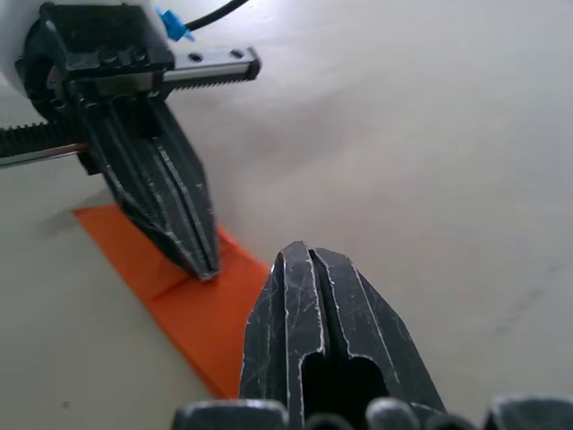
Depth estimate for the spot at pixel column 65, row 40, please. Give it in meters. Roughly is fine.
roughly 0.11 meters
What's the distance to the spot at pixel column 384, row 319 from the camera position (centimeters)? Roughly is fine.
roughly 7 centimeters
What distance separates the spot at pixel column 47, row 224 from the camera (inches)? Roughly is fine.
roughly 6 inches
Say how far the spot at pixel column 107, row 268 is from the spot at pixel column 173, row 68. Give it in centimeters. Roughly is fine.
roughly 8 centimeters
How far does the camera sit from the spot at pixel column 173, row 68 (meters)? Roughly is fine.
roughly 0.13 meters
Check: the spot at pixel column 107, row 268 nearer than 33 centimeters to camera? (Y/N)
Y
